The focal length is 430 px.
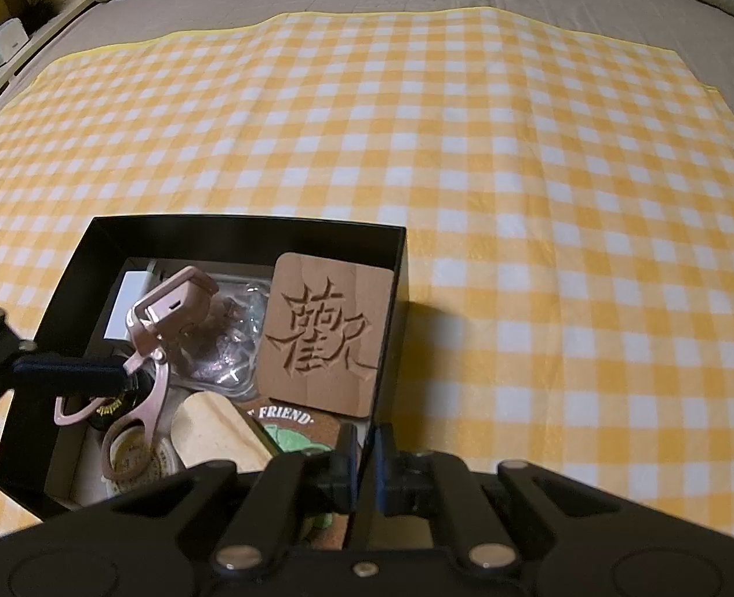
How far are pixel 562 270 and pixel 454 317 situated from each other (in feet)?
0.26

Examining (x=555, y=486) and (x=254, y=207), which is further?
(x=254, y=207)

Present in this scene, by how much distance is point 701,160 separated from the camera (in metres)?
0.29

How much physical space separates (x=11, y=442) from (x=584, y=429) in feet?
1.03

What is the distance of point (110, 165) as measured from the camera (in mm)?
365

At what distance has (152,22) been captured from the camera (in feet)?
1.78

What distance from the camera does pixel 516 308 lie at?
0.24 m

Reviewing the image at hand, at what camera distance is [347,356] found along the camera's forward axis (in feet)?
0.69

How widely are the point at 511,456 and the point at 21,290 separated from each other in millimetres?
407

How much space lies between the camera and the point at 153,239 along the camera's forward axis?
23.9cm

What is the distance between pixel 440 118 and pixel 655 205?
185 millimetres

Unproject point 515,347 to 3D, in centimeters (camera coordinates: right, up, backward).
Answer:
(8.2, -2.7, -22.7)

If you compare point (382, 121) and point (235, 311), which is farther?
point (382, 121)

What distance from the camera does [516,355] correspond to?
225mm

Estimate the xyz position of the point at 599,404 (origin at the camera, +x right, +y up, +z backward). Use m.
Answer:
(0.126, -0.056, -0.205)

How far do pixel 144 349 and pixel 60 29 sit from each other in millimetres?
888

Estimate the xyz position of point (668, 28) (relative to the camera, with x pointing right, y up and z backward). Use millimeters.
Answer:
(437, 406, -420)

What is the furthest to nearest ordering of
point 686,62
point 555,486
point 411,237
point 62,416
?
point 686,62
point 411,237
point 62,416
point 555,486

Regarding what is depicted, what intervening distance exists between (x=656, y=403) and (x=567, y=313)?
0.251 feet

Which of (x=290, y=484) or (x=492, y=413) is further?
(x=492, y=413)

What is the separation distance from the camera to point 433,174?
29.7 centimetres

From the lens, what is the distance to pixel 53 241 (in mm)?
323

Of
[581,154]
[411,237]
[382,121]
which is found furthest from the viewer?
[382,121]
